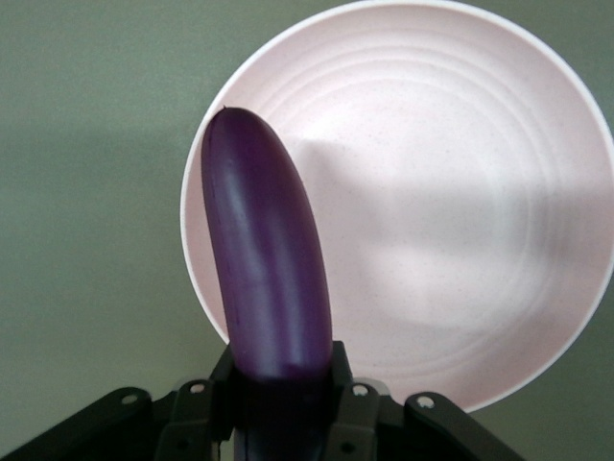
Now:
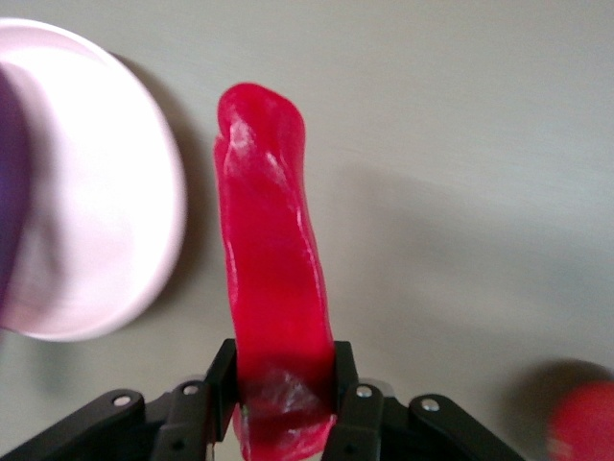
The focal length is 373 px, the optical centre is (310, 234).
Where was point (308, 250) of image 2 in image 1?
moved
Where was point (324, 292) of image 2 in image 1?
moved
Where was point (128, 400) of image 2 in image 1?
on the gripper
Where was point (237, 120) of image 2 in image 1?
moved
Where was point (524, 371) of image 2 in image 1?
out of view
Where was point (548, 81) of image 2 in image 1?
out of view
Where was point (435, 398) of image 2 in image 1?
on the gripper
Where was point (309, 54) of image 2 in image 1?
out of view
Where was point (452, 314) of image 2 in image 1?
out of view
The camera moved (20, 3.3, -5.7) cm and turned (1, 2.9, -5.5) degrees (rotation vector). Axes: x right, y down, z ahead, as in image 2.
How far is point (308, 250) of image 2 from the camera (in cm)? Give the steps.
Match in image 1: it moved, so can't triangulate
Depth ≈ 11.9 cm
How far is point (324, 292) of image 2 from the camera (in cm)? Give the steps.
Match in image 1: it moved, so can't triangulate
Depth ≈ 12.6 cm
